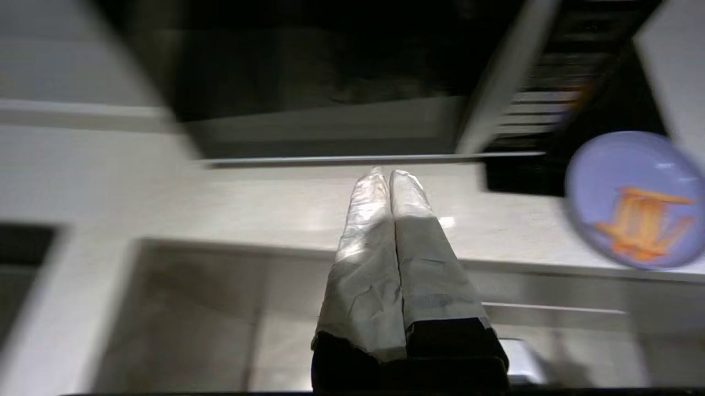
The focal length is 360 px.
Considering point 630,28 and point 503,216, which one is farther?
point 503,216

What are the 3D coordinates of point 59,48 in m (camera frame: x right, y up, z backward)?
(-0.525, 0.279, -0.633)

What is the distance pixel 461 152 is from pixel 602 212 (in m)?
0.215

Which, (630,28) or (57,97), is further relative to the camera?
(57,97)

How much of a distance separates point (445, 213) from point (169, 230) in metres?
0.386

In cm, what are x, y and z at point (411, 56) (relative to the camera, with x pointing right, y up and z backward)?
(5.7, 14.8, -35.6)

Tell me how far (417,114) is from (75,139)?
53.7 centimetres

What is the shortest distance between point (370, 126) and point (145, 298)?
37.2 cm

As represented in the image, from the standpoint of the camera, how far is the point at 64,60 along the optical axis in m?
0.622

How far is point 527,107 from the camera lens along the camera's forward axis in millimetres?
418

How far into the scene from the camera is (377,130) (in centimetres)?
46.0

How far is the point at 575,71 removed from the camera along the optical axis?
37.2 centimetres

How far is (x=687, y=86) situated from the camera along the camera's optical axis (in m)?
0.612

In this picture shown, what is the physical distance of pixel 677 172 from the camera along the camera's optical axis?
20.31 inches

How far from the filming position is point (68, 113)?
579mm

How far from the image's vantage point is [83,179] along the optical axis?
53.8 cm

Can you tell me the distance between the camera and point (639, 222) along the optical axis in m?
0.490

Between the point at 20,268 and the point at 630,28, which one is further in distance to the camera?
the point at 20,268

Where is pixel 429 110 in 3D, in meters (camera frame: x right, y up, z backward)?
(0.091, 0.111, -0.425)

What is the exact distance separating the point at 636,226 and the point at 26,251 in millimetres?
845

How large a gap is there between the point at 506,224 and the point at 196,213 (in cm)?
43.1
